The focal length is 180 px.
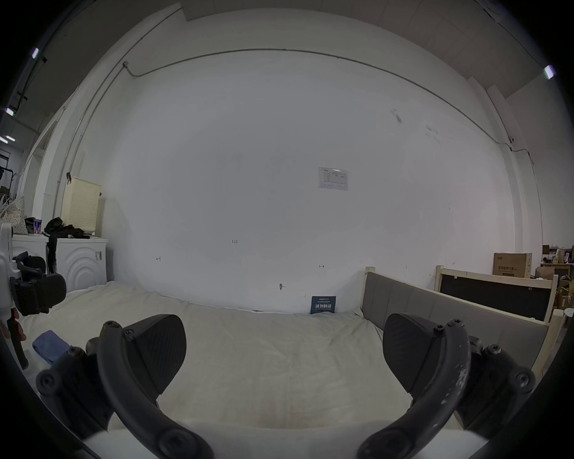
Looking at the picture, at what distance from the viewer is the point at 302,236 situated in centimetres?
119.6

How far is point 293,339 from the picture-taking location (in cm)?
74.5

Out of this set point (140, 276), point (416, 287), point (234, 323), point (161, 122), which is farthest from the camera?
point (161, 122)

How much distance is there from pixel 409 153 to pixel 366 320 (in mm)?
1477

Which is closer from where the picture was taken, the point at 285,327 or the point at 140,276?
the point at 285,327

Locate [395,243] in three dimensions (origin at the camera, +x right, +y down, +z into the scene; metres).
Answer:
(0.854, 0.108, 1.216)

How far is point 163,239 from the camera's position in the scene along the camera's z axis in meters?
1.15

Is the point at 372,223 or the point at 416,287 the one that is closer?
the point at 416,287

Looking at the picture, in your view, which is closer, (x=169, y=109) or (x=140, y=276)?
(x=140, y=276)

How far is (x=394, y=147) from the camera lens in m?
1.28

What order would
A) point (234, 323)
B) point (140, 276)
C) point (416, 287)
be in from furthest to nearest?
1. point (140, 276)
2. point (234, 323)
3. point (416, 287)

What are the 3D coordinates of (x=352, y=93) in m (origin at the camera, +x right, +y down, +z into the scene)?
(0.637, -1.318, 1.302)

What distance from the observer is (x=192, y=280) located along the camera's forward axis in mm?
1139

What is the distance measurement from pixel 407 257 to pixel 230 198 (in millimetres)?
1462

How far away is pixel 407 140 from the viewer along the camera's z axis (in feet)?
4.24

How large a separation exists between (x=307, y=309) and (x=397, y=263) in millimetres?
788

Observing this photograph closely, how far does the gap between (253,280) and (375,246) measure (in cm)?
91.8

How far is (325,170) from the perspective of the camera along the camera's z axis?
4.053 ft

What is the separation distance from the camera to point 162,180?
1186 millimetres

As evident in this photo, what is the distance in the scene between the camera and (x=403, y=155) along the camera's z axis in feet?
4.19

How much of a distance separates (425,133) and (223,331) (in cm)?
243.8

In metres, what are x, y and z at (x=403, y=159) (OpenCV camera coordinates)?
(1.040, -0.623, 1.274)

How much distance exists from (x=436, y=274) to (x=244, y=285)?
1668 mm
